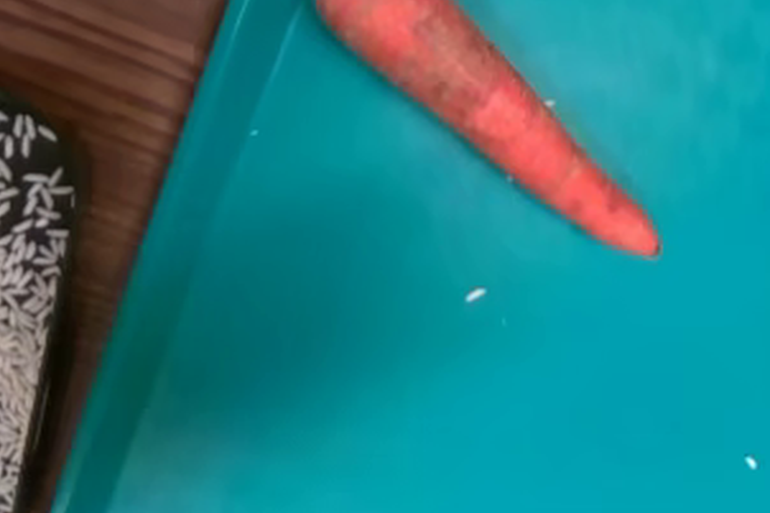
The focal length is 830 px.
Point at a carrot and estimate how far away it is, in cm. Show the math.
Pixel: (383, 3)
Endpoints: (462, 137), (521, 77)
Size in the image = sqrt((521 - 462)**2 + (137 - 77)**2) = 84 px
True size ~ 2.3 cm
Distance = focal length * true size / size in the image = 830 * 2.3 / 84 = 22.7 cm
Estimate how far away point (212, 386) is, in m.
0.272
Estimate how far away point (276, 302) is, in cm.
26.5
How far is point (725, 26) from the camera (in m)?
0.255
